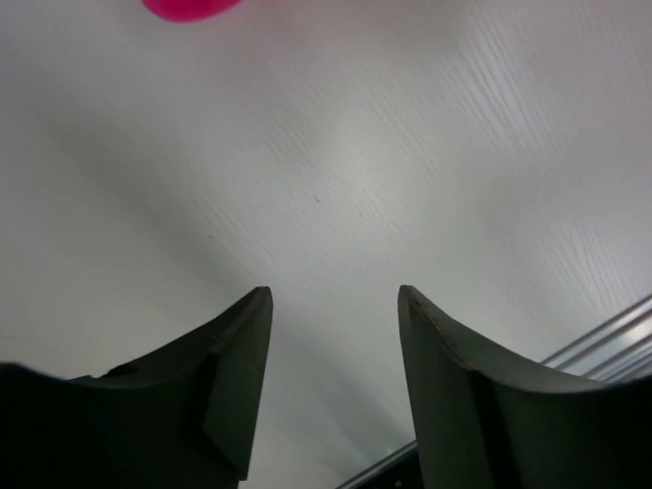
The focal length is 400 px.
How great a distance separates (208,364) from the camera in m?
0.079

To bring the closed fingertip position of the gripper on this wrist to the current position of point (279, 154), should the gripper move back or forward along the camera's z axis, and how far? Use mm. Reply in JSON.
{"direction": "forward", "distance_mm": 133}

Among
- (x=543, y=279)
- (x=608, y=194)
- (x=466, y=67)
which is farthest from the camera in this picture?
(x=543, y=279)

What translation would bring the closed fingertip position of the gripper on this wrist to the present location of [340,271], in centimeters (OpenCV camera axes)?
(0.7, 0.2, 17.6)

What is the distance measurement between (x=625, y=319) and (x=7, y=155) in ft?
1.745

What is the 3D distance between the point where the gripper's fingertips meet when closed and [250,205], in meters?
0.165

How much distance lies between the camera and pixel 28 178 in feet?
0.886

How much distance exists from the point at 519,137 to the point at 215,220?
0.235 m

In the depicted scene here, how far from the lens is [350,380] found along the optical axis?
375 millimetres

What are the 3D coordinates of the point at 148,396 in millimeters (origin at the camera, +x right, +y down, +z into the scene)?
(-25, 21, 54)

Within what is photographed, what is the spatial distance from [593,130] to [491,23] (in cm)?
11.7

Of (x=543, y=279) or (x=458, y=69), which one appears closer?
(x=458, y=69)

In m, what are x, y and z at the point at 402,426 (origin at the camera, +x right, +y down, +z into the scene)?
(0.074, 0.186, 0.407)

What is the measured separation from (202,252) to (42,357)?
16.9 centimetres

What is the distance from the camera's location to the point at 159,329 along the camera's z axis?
0.329 meters

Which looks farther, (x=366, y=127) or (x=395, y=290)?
(x=395, y=290)

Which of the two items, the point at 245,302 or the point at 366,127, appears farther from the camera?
the point at 366,127

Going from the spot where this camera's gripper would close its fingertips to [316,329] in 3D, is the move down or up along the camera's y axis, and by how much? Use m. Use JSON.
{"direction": "down", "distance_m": 0.054}

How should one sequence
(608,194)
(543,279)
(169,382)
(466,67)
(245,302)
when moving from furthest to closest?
(543,279)
(608,194)
(466,67)
(245,302)
(169,382)

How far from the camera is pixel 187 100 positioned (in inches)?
10.28

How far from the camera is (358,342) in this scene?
35.7 centimetres

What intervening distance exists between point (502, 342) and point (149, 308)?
1.044 ft

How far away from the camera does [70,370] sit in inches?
13.24

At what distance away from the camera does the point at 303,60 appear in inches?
10.19

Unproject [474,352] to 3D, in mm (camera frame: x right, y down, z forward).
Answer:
(30, 23, 83)

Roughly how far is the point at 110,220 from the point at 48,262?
0.199ft

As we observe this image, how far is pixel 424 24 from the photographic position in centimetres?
25.8
